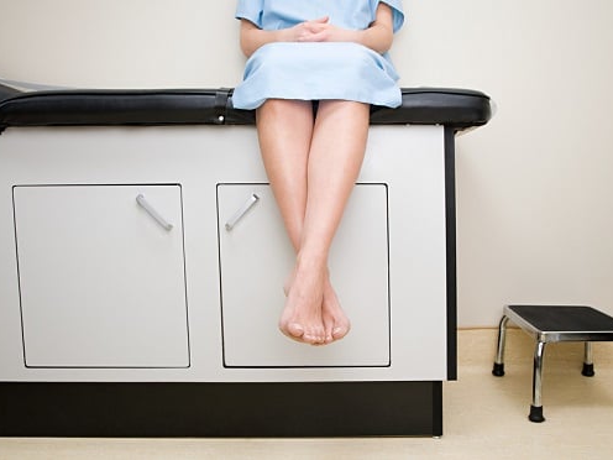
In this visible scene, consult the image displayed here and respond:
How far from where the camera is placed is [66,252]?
0.97m

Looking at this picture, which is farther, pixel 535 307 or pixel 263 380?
pixel 535 307

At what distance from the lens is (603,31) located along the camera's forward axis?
141cm

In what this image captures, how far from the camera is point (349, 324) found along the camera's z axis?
2.87 feet

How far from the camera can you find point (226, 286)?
98 centimetres

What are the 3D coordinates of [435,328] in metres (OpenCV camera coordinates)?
(0.25, 0.19, 0.99)

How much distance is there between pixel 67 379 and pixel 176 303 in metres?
0.27

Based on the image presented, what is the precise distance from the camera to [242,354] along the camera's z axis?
99 cm

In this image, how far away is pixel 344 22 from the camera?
1.24m

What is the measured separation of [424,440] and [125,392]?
61 centimetres

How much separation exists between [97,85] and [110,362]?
82 cm

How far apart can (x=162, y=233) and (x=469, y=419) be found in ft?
2.49

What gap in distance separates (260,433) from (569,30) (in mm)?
1312

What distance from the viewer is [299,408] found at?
1024 mm

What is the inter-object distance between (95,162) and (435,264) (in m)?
0.68

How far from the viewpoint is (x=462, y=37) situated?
142cm

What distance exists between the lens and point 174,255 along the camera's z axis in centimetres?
97

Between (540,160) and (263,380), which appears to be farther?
(540,160)

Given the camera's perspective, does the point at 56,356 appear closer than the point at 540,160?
Yes

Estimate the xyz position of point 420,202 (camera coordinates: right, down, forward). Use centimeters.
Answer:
(21, -5, 97)

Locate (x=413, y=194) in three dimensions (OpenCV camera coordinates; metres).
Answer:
(0.20, -0.07, 0.96)
